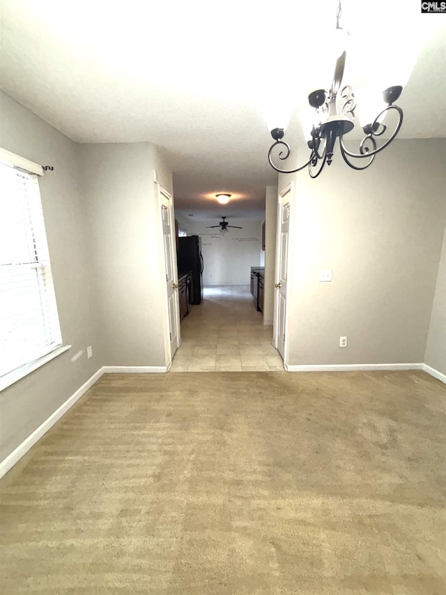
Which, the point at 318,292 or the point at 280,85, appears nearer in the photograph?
the point at 280,85

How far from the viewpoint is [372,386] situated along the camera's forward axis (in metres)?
2.69

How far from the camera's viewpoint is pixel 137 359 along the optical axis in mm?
3008

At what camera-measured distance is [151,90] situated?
1730 mm

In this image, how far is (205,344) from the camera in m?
3.91

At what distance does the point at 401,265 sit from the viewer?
2779mm

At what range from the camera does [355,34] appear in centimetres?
131

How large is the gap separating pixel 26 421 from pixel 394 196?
13.1ft

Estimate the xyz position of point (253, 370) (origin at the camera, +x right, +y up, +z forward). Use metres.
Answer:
(0.38, -0.91, 3.06)

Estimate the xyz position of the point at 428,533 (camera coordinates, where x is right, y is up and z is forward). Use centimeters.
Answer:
(108, -124, 130)

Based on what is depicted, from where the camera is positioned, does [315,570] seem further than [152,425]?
No

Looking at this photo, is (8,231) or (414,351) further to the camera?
(414,351)

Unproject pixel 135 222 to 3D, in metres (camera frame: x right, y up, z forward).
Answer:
(-0.95, 0.81, 2.70)

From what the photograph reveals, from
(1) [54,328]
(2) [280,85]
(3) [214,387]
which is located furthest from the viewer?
(3) [214,387]

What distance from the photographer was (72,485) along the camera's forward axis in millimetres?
1600

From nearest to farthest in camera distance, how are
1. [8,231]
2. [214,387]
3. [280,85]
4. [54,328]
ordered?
[280,85]
[8,231]
[54,328]
[214,387]

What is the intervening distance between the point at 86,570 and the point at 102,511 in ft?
0.89

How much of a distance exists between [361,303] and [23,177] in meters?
3.46

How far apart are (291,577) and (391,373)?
2.50m

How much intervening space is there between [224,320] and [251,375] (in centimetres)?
235

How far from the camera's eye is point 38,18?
1.20 metres

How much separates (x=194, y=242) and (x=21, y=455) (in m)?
5.74

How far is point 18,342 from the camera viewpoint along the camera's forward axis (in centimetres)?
189
